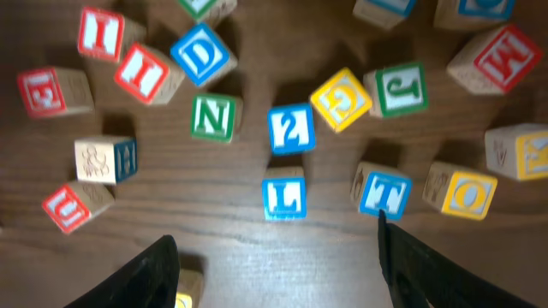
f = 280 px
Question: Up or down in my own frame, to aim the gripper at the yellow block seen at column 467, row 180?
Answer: Go down.

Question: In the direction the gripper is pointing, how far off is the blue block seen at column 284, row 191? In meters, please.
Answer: Approximately 0.094 meters.

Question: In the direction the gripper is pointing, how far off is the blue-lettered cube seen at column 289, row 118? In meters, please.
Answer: Approximately 0.105 meters.

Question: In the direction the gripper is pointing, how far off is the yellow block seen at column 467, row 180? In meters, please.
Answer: Approximately 0.088 meters.

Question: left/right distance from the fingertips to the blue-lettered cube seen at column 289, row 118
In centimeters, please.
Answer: 1.2 centimeters right, approximately.

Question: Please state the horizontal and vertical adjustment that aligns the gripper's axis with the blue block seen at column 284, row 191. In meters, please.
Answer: Go 0.009 meters right and 0.034 meters down.

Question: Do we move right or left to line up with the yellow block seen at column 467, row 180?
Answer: From what I can see, right.

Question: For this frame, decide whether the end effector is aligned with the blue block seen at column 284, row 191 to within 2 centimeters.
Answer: No.

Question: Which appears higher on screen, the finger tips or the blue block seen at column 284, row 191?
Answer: The blue block seen at column 284, row 191 is higher in the camera image.

